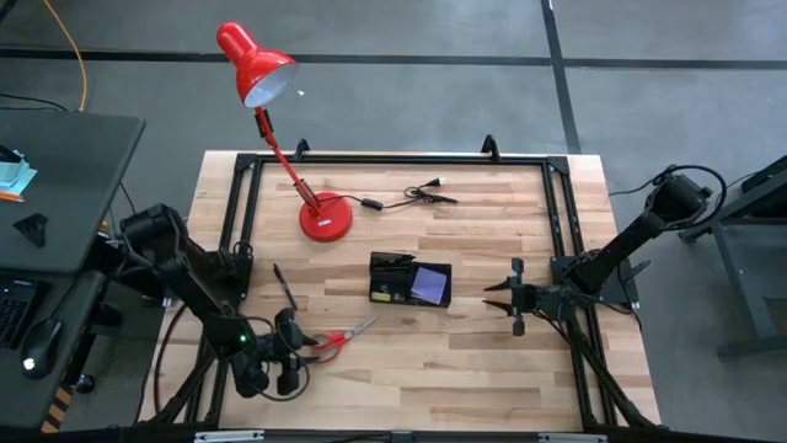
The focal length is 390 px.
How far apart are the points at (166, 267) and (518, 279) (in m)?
0.739
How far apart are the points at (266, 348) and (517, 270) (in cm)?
58.9
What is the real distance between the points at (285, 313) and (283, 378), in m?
0.145
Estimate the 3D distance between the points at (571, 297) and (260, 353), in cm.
65.7
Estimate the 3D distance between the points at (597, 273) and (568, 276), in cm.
5.9
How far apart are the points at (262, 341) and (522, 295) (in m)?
0.569
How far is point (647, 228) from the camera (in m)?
0.736
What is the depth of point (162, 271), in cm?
65.9
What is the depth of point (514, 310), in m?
0.925
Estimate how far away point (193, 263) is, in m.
0.832
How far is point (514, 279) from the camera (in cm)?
92.7
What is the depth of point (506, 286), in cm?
92.8
